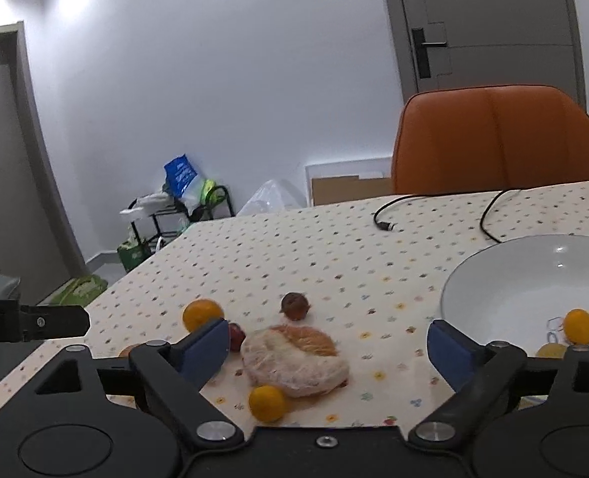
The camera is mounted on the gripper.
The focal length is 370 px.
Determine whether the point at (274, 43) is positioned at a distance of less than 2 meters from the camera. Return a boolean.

true

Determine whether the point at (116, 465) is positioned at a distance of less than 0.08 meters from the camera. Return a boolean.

true

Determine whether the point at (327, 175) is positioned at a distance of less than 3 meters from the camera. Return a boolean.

true

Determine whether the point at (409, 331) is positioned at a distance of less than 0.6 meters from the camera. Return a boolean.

true

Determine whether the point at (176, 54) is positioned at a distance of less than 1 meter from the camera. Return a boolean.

false

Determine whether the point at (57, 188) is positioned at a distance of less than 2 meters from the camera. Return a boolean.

false

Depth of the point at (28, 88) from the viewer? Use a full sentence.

The estimated depth of the point at (28, 88) from the camera is 2.03 meters.

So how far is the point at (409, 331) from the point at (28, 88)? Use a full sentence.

The point at (409, 331) and the point at (28, 88) sit about 2.91 meters from each other.

